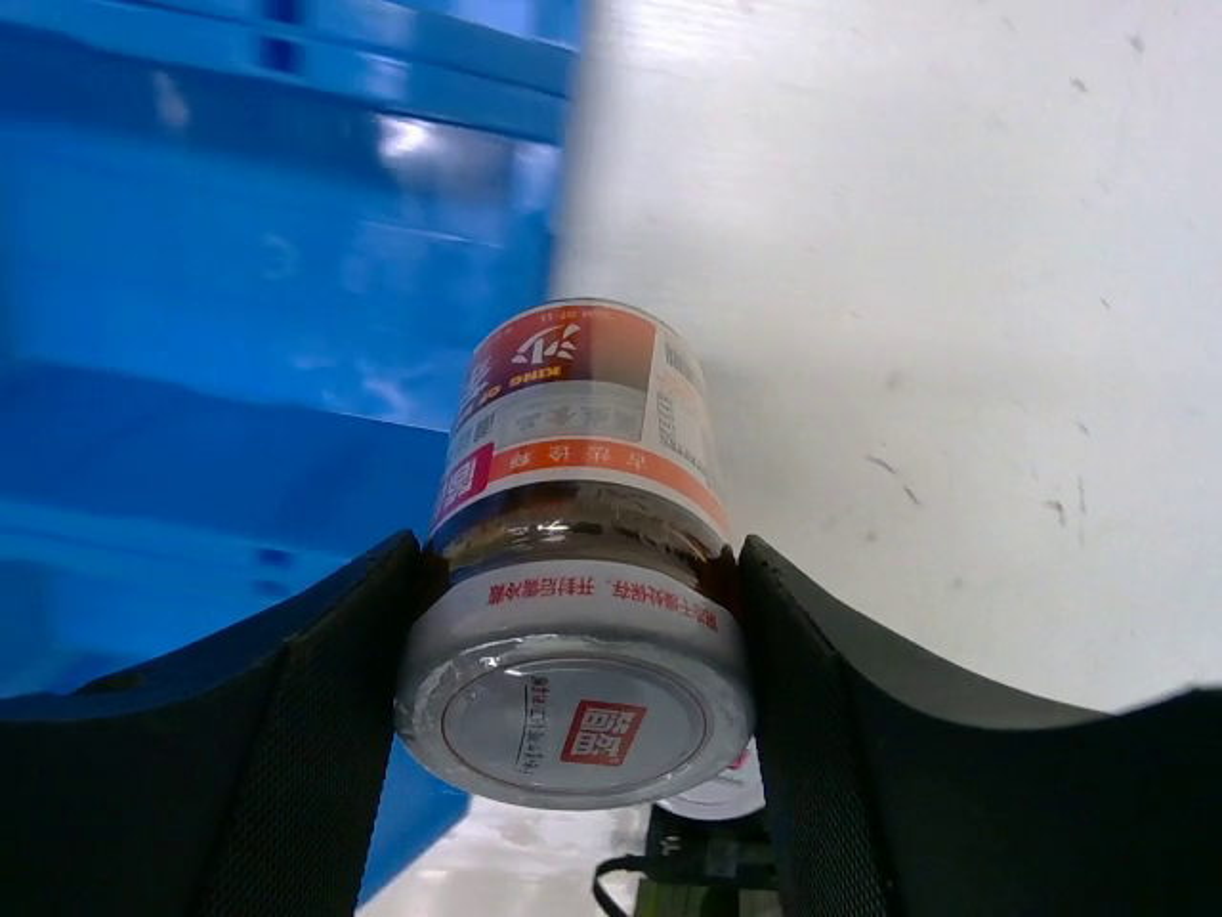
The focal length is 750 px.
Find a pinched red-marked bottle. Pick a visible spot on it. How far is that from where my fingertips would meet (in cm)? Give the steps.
Where the fingertips would meet: at (579, 553), depth ≈ 14.9 cm
Pinched red-marked bottle: at (575, 575), depth ≈ 10.9 cm
Forward = object depth - fingertip depth = 10.9 - 14.9 = -4.0 cm
Right of the fingertips ≈ 0.1 cm
Down from the fingertips ≈ -0.1 cm
Distance = sqrt(forward^2 + right^2 + down^2) = sqrt((-4.0)^2 + 0.1^2 + (-0.1)^2) = 4.0 cm
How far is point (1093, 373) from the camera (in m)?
0.317
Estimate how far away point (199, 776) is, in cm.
6.9
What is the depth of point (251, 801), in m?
0.079
